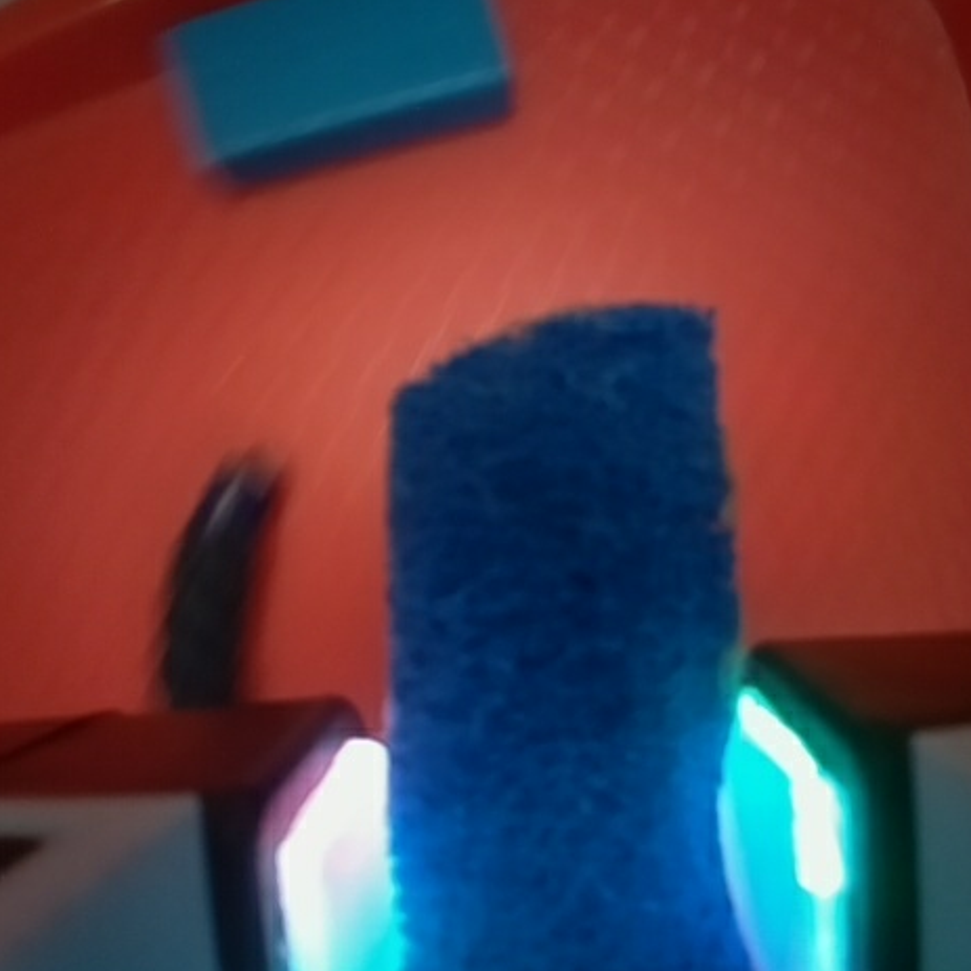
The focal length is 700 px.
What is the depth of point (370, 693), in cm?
15.5
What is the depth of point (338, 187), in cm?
14.6
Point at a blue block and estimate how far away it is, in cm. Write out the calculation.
Position in the image: (300, 82)
Opposite edges: (186, 108), (495, 28)
Apparent span = √((495 − 186)² + (108 − 28)²) = 319 px
Physical span ≈ 6.5 cm
Depth = focal length × physical span ÷ apparent span = 700 × 6.5 ÷ 319 = 14.3 cm
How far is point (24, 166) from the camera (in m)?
0.14
